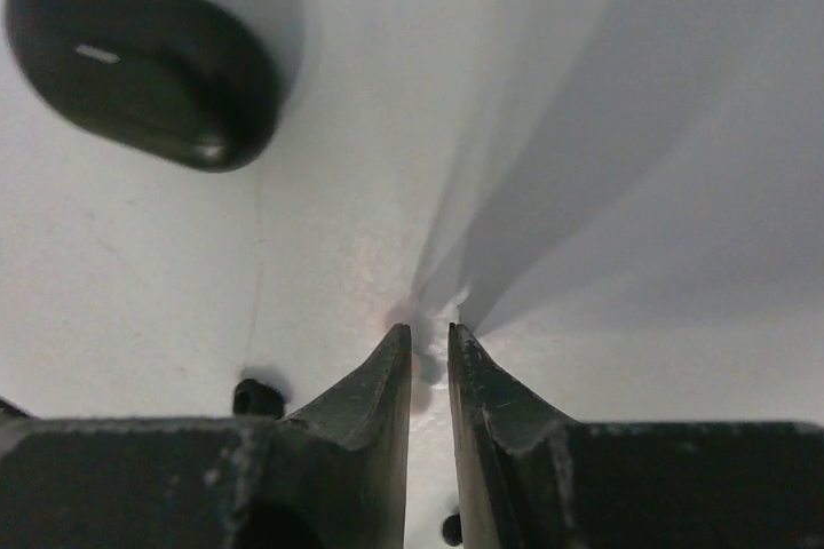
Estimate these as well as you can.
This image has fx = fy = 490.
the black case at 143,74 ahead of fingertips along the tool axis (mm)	16
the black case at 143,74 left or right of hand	left
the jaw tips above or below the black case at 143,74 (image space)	below
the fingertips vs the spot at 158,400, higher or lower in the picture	higher
